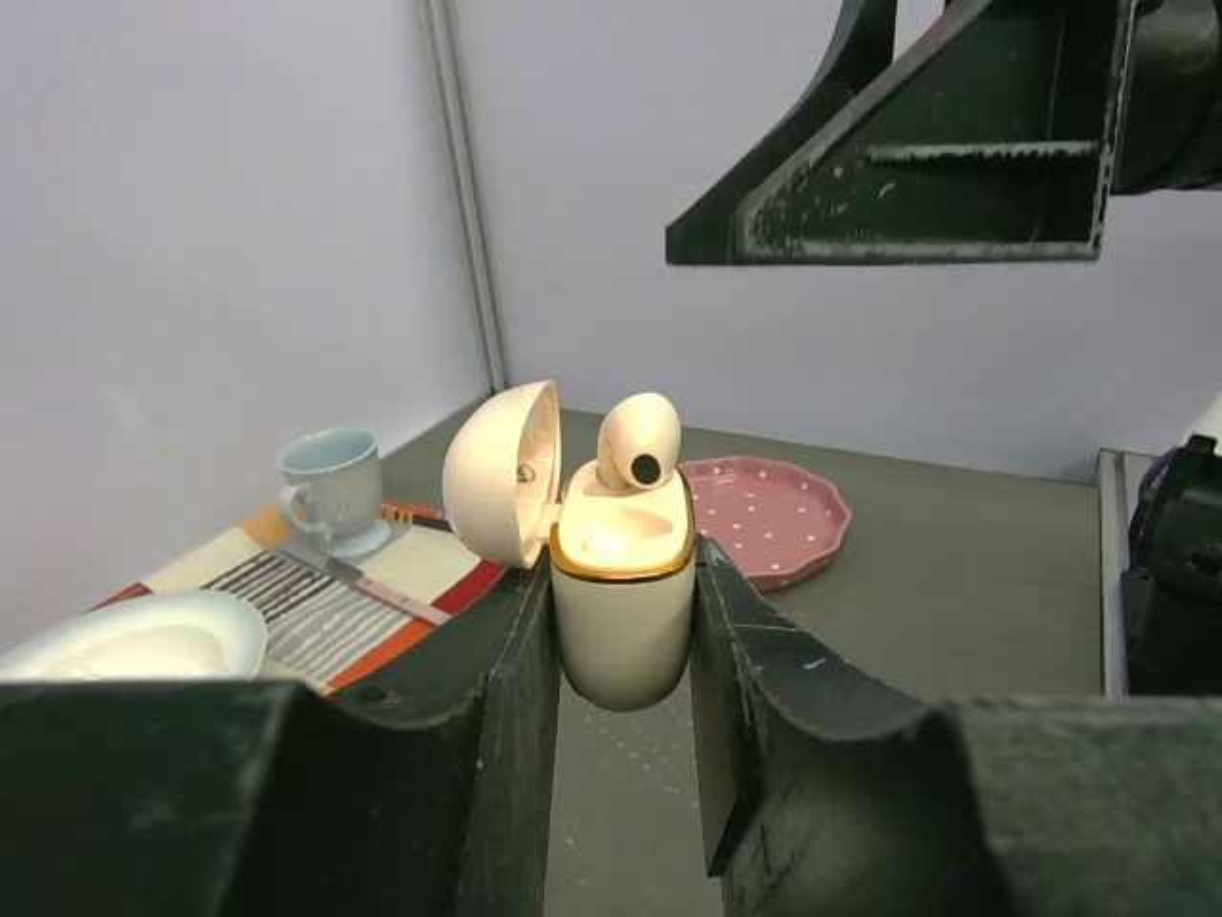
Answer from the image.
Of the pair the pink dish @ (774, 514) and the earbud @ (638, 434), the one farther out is the pink dish.
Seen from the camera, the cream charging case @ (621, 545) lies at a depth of 11 cm.
